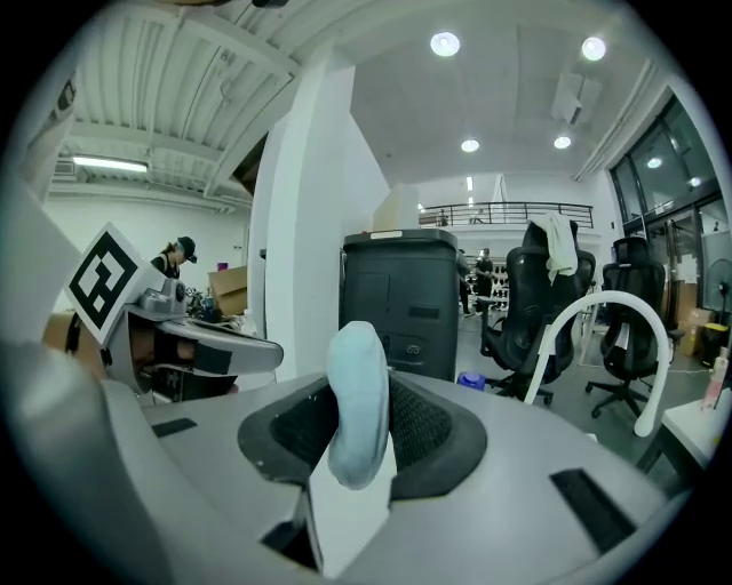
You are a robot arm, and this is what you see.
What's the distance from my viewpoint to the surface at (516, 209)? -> 4.08 m
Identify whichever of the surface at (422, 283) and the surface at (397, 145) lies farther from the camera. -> the surface at (397, 145)
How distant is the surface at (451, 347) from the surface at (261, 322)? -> 1.37 m
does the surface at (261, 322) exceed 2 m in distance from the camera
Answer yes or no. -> no
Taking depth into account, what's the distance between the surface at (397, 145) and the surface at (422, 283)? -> 5.72 m
